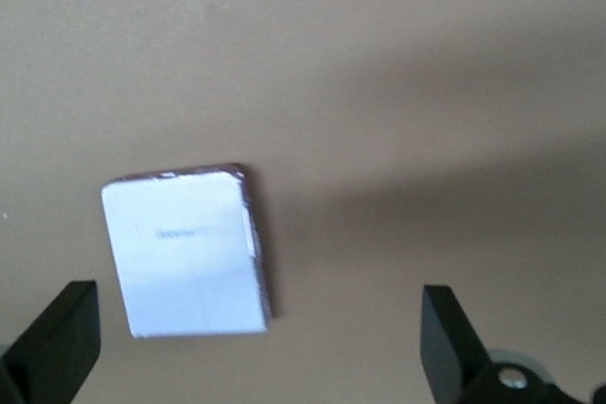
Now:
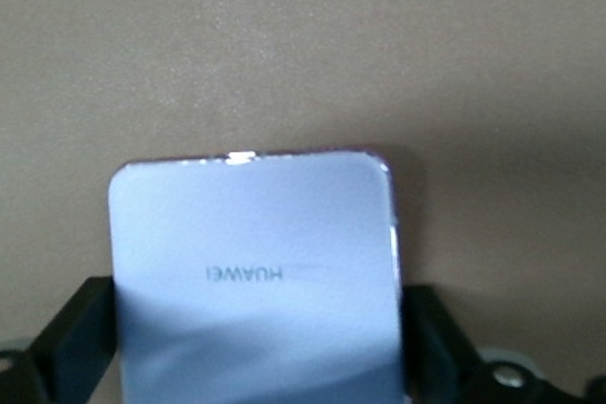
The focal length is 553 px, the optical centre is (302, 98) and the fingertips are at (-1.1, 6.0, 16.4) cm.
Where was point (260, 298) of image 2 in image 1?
[185, 247]
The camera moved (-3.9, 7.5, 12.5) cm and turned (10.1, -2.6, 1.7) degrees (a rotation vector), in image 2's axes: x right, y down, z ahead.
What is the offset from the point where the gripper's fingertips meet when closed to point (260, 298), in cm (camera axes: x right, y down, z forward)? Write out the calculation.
Match in image 1: (185, 247)
Lens distortion: small
With the camera's turn undone = (185, 247) rotated by (-10.1, 2.6, -1.7) degrees = (210, 359)
Parallax in y = 359 - 298 = 61 px
Pixels from centre = 359 - 98 = 261 px
Depth = (focal length * move down - pixels from centre * move ahead) / parallax = (553 * 7.5 - 261 * 12.5) / 61 = (4147.5 - 3262.5) / 61 = 885 / 61 = 14.5 cm
Right of the camera = (x - centre x) * depth / focal length = (260 - 302) * 14.5 / 553 = -1.1 cm
Down from the camera = (y - centre y) * depth / focal length = (298 - 98) * 14.5 / 553 = 5.2 cm
Offset = (right, down, depth) - fingertips = (-1.1, 5.2, 14.5) - (-1.1, 6.0, 16.4) = (0.0, -0.8, -1.9) cm
Would closing now pinch that exact spot? yes
